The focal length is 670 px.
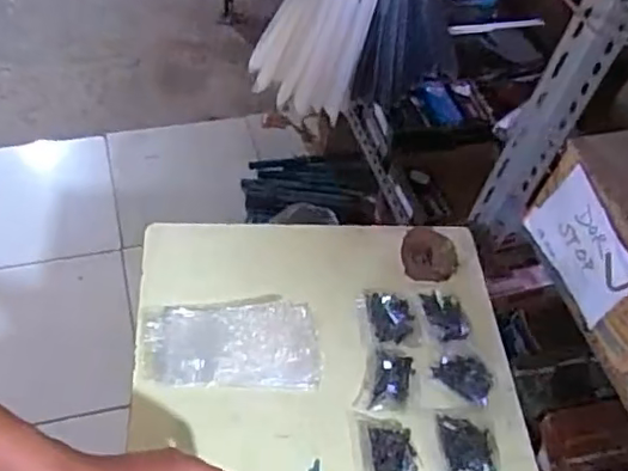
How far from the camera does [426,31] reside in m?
1.101

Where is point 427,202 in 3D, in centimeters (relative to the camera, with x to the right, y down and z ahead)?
(19.4, -5.7, 117.3)

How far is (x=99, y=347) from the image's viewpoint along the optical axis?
63.07 inches

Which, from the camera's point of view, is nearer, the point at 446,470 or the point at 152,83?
the point at 446,470

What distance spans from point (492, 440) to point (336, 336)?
184mm

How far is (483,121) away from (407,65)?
0.168 meters

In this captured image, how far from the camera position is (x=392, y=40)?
109.1cm

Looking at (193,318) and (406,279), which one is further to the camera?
(406,279)

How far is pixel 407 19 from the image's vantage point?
1.074m

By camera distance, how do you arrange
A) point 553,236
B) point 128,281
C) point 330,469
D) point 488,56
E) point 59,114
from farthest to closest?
point 59,114 → point 128,281 → point 488,56 → point 553,236 → point 330,469

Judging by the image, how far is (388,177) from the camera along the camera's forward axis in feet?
3.889

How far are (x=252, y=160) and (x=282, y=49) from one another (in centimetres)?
74.8

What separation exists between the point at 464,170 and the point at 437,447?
23.34 inches

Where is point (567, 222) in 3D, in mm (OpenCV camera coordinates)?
(265, -14, 728)

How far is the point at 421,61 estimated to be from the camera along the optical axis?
114.1 centimetres

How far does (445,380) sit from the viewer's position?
2.365ft

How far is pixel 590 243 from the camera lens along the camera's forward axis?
0.705 m

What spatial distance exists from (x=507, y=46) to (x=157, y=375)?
0.978 metres

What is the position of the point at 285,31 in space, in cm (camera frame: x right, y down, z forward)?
(-4.6, -32.4, 106.2)

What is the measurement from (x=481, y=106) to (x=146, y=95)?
113.3 centimetres

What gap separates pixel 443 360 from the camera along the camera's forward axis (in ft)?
2.392

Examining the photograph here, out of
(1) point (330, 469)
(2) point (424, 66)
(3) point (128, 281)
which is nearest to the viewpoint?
(1) point (330, 469)

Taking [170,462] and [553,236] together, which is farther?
[553,236]
